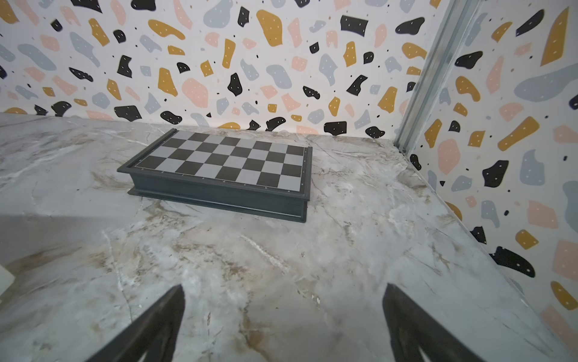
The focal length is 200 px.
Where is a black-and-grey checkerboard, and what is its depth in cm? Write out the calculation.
Pixel: (201, 155)
Endpoints: (154, 149), (304, 170)
Apparent size = sqrt((304 - 154)**2 + (170 - 149)**2) = 151 px
True size ~ 22.5 cm
Distance = focal length * true size / apparent size = 200 * 22.5 / 151 = 29.8 cm
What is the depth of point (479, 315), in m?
0.190
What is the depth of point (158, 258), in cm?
21.1
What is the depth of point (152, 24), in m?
0.386
